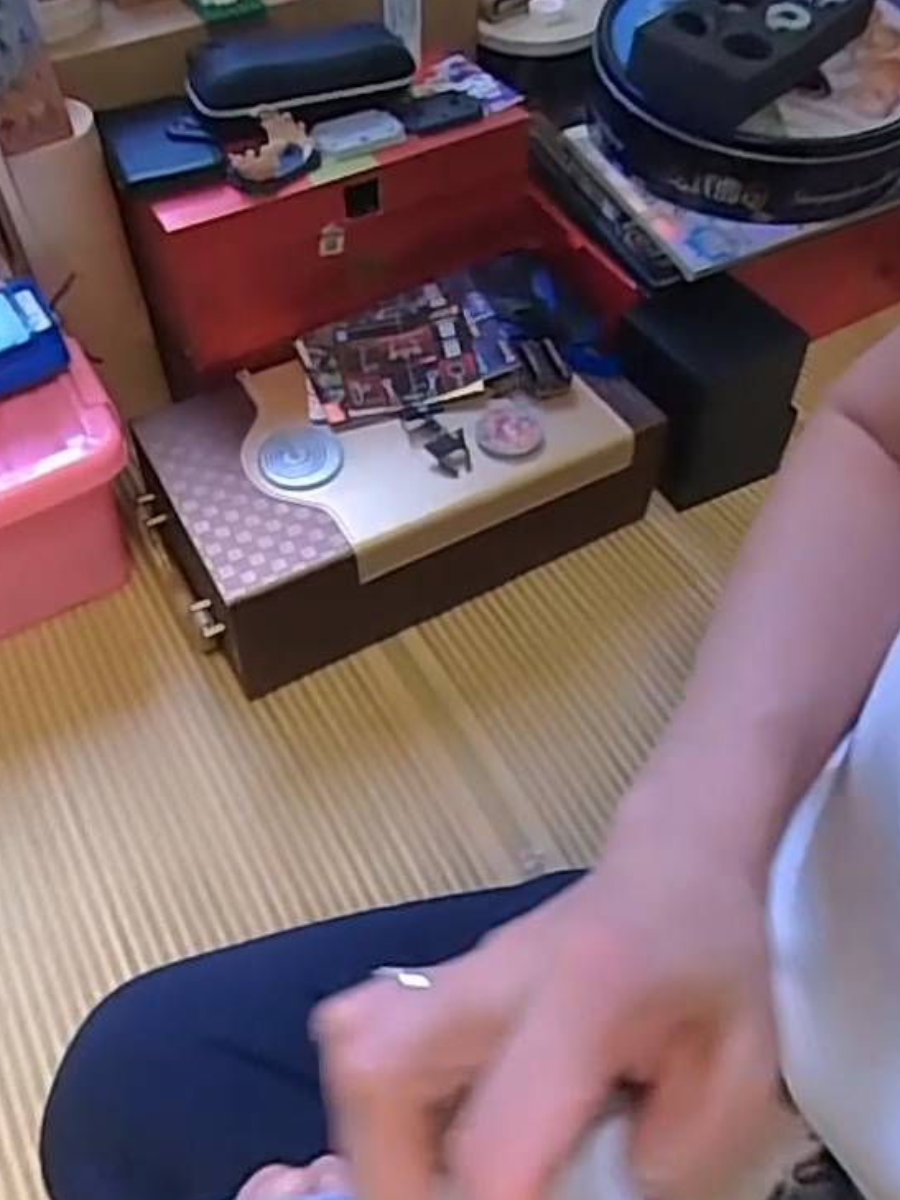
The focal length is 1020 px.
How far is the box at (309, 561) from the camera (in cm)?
77.6
